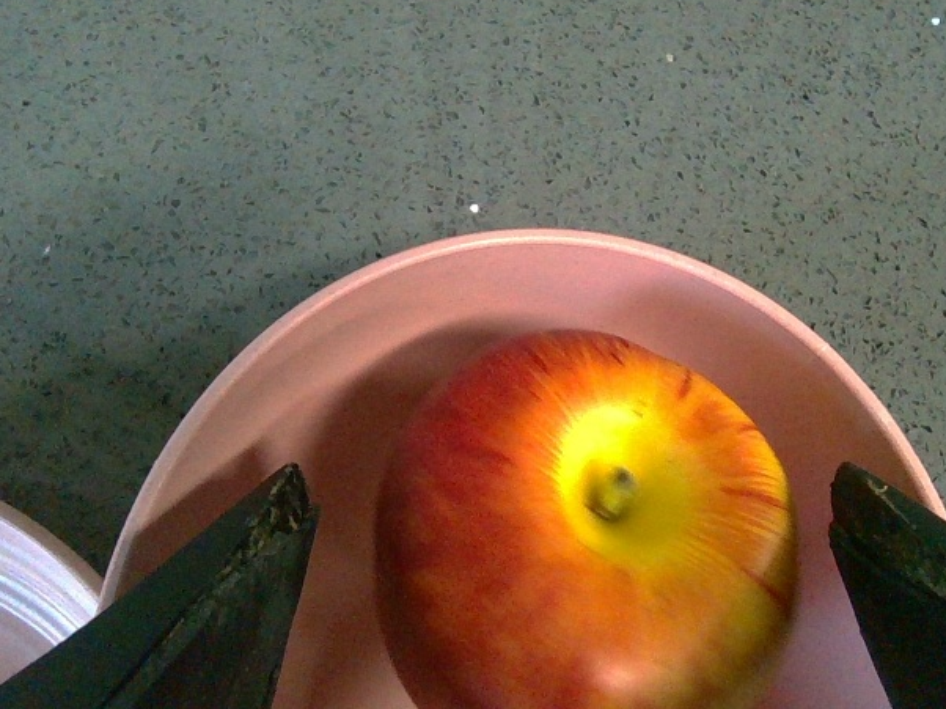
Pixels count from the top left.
Q1. What lateral correction lines the TCP up with the bowl at column 395, row 324? Report lengths in cm.
A1. I'd say 2.9 centimetres to the left.

Q2. Which way, and how far, should the hand shift sideways to be centered on the apple at column 590, row 522? Report lengths in cm.
A2. Roughly 0.3 centimetres to the right for the apple at column 590, row 522.

Q3. How much approach distance remains between the fingertips and the bowl at column 395, row 324? Report lengths in cm.
A3. 2.7 centimetres ahead.

